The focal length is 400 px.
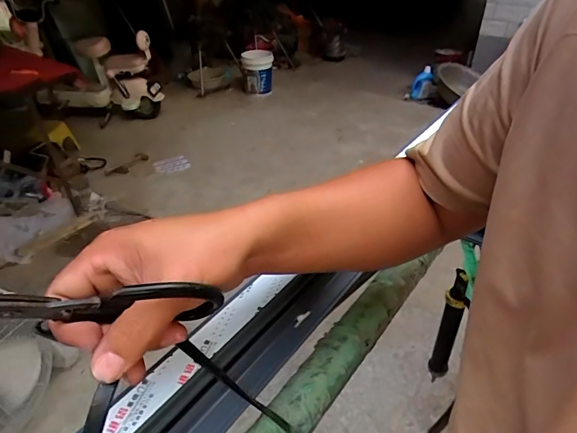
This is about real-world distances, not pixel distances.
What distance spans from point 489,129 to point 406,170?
10.1cm

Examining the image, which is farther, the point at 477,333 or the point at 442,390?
the point at 442,390

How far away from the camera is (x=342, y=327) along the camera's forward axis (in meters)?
0.477

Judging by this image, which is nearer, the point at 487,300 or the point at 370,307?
the point at 487,300

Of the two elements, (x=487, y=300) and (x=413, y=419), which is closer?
(x=487, y=300)

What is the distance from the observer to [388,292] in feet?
1.704

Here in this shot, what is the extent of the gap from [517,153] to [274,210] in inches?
7.26

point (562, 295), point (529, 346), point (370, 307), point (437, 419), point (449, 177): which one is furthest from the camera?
point (437, 419)

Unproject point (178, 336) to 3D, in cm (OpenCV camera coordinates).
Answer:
(-7.6, 8.3, 27.7)

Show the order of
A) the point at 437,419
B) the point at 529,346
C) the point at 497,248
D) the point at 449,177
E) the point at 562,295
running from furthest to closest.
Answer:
the point at 437,419 > the point at 449,177 > the point at 497,248 > the point at 529,346 > the point at 562,295

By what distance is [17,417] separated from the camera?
4.493 ft

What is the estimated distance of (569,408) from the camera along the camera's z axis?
0.227 m

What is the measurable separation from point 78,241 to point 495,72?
2.399 metres

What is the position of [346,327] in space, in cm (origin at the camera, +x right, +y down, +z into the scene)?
(6.8, 13.1, 47.7)

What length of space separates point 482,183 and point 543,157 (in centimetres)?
7.8

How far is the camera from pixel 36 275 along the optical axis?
1911 millimetres

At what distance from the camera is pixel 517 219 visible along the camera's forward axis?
0.957 feet

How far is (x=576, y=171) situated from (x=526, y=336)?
0.117 m

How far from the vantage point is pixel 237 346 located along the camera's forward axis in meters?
0.384

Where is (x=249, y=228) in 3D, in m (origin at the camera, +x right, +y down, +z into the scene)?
(-0.030, 0.009, 0.309)

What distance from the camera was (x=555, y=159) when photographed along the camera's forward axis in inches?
10.32

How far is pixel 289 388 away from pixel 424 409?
53.05 inches

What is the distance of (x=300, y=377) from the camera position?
1.405 ft
